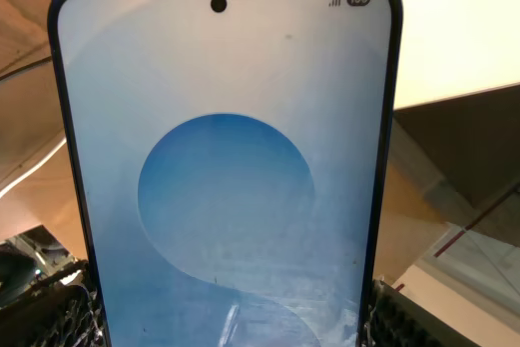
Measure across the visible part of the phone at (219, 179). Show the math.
Physical span ≈ 7.8 cm
Edges: (75, 179), (383, 179)
Apparent span = 383 − 75 = 308 px
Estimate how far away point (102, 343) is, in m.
0.099
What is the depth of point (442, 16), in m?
0.376
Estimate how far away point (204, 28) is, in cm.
7.1
